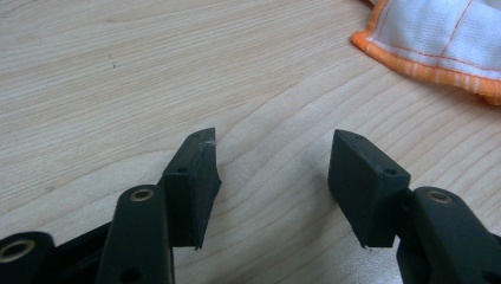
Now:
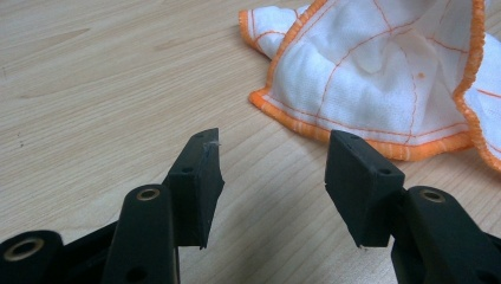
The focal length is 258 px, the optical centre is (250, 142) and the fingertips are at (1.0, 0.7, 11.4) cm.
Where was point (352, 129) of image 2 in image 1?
[485, 70]
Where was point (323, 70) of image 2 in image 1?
[456, 4]
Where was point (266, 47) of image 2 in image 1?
out of view
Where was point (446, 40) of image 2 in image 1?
out of view
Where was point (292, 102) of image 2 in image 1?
[408, 41]
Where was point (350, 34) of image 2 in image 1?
out of view
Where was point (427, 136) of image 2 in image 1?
out of view
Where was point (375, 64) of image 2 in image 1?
out of view
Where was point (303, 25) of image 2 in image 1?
out of view
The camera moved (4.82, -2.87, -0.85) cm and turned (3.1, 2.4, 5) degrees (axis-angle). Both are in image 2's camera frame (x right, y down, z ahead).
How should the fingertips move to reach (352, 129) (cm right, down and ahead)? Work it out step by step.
Match in image 1: (485, 70)
Lens distortion: small
Corrected for the turn = (485, 70) rotated by (-3.1, -2.4, -5) degrees = (457, 68)
Shift in x = 457 - 352 = 105 px
Pixels from centre = 457 - 250 = 207 px
Depth = (focal length * move right - pixels from centre * move ahead) / shift = (258 * 4.82 - 207 * (-0.85)) / 105 = (1243.56 - (-175.95)) / 105 = 1419.51 / 105 = 13.5 cm
Right of the camera = (x - centre x) * depth / focal length = (352 - 250) * 13.5 / 258 = 5.3 cm
Down from the camera = (y - centre y) * depth / focal length = (129 - 142) * 13.5 / 258 = -0.7 cm
From the fingertips = (right, down, depth) - fingertips = (5.3, -0.7, 13.5) - (1.0, 0.7, 11.4) = (4.3, -1.4, 2.1) cm
If I closed now, would that point be between the fingertips? no
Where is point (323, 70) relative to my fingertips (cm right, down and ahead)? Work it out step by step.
Match in image 1: (456, 4)
Lens distortion: small
Corrected for the turn = (456, 4) rotated by (-3.1, -2.4, -5) degrees = (422, 9)
Shift in x = 422 - 323 = 99 px
Pixels from centre = 422 - 250 = 172 px
Depth = (focal length * move right - pixels from centre * move ahead) / shift = (258 * 4.82 - 172 * (-0.85)) / 99 = (1243.56 - (-146.2)) / 99 = 1389.76 / 99 = 14.0 cm
Right of the camera = (x - centre x) * depth / focal length = (323 - 250) * 14.0 / 258 = 4.0 cm
Down from the camera = (y - centre y) * depth / focal length = (70 - 142) * 14.0 / 258 = -3.9 cm
From the fingertips = (right, down, depth) - fingertips = (4.0, -3.9, 14.0) - (1.0, 0.7, 11.4) = (3.0, -4.6, 2.6) cm
If I closed now, would that point be between the fingertips? no
